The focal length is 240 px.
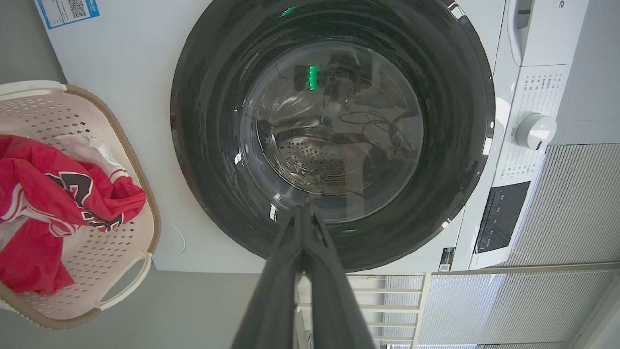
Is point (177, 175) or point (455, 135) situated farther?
point (177, 175)

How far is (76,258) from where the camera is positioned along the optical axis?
1.184ft

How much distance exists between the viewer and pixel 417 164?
1.167 feet

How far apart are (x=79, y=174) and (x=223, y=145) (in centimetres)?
18.5

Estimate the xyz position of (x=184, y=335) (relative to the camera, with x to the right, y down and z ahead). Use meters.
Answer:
(-0.344, 0.465, 0.641)

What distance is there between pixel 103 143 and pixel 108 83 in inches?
4.16

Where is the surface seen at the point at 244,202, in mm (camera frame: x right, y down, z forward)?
(-107, 58, 397)

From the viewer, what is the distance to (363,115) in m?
0.355

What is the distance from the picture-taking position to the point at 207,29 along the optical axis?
0.958 ft

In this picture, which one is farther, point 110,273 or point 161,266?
point 161,266

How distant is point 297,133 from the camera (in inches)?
15.04

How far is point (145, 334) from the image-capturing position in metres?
0.510

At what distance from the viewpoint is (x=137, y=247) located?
1.274 ft

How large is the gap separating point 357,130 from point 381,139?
40 mm

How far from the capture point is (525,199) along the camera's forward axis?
0.386 meters

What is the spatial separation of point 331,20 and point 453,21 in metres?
0.142

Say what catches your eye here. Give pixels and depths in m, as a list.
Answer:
- dark control panel (501, 213): 0.394 m
- white knob (534, 131): 0.321 m

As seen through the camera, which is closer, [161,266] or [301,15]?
[301,15]
